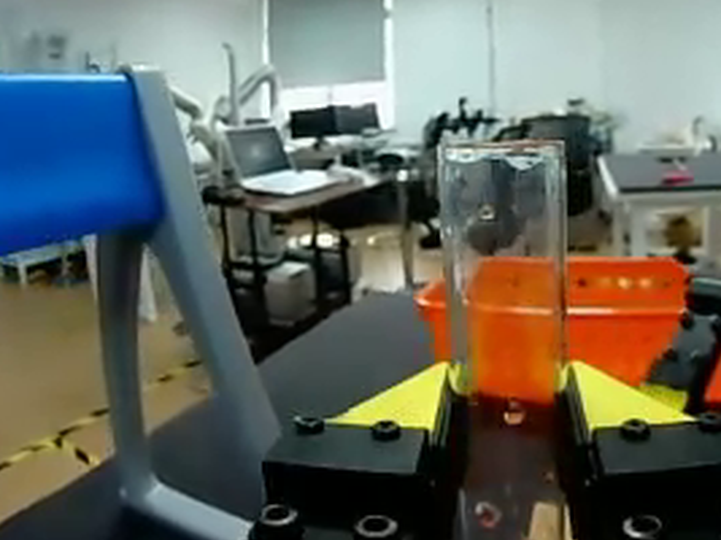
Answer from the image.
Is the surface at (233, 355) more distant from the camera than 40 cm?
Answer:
no
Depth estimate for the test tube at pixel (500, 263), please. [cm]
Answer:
8.5 cm
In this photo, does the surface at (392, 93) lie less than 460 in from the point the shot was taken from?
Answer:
yes
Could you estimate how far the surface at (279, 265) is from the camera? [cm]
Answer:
279.0 cm
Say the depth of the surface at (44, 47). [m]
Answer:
3.911 m
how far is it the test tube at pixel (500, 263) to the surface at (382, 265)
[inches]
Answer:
144.1 in
